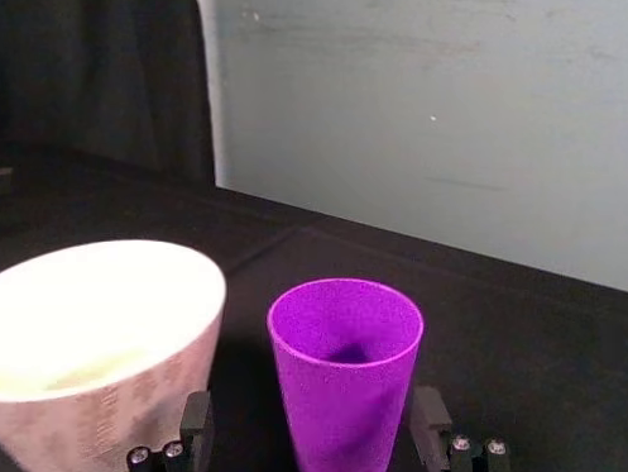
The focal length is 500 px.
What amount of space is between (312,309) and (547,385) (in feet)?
0.524

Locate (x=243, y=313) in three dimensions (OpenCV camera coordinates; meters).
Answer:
(-0.052, 0.056, 0.364)

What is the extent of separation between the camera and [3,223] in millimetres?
503

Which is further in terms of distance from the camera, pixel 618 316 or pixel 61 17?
pixel 61 17

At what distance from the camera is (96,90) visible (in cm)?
81.8

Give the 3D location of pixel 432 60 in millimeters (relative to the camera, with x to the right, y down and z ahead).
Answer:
(162, -241, 687)

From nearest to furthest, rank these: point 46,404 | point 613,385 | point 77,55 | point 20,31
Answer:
point 46,404 → point 613,385 → point 20,31 → point 77,55

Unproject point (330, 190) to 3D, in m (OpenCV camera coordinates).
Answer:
(0.027, -0.079, 0.865)

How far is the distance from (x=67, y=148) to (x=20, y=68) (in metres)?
0.144

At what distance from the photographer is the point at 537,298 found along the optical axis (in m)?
0.377

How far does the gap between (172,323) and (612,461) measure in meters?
0.242

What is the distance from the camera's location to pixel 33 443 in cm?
19.6

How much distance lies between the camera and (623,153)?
1.994ft

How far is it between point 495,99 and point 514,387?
46.4cm

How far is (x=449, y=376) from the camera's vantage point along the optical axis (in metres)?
0.309

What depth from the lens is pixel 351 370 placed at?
0.598 ft

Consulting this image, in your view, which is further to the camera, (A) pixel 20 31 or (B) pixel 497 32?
(A) pixel 20 31

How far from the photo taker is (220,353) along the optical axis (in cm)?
32.4

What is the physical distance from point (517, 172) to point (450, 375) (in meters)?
0.451

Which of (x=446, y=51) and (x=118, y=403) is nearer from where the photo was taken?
(x=118, y=403)

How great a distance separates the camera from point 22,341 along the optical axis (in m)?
0.262

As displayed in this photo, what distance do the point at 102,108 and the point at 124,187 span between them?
1.046ft

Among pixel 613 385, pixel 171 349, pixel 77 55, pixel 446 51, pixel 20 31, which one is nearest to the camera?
pixel 171 349
